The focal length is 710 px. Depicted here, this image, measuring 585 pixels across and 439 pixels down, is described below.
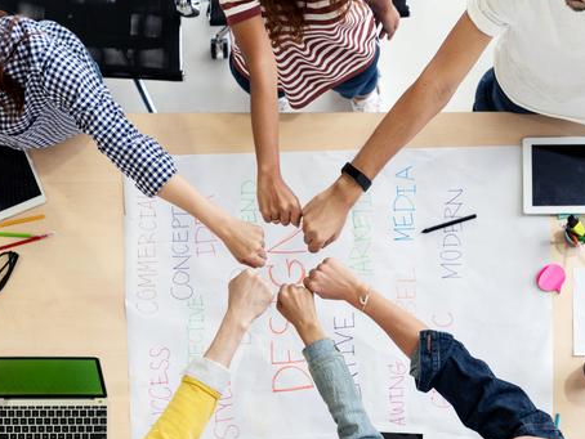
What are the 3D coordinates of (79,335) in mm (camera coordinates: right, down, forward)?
(-499, 272, 1676)

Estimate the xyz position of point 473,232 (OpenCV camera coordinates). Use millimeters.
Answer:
(421, 30, 1641)

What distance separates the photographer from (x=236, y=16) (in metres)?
1.47

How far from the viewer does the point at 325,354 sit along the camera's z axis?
1351mm

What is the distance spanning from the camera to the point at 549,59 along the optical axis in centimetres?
144

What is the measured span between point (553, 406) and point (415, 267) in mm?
452

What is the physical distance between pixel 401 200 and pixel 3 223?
0.93 m

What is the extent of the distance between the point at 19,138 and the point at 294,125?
609 mm

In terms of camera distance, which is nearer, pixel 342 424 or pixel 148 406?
pixel 342 424

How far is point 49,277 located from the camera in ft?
5.52

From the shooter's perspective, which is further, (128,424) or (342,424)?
(128,424)

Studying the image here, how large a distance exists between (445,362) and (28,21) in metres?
1.10

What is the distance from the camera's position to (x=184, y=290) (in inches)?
65.8

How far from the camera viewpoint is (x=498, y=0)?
1.27 meters

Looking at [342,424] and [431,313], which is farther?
[431,313]

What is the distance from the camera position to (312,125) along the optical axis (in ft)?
5.44

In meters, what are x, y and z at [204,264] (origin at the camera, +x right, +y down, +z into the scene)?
(-0.21, 0.11, 1.68)

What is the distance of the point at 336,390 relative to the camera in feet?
4.32

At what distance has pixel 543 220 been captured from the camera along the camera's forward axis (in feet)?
5.34

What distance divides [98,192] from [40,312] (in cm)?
31

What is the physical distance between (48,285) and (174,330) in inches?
12.4
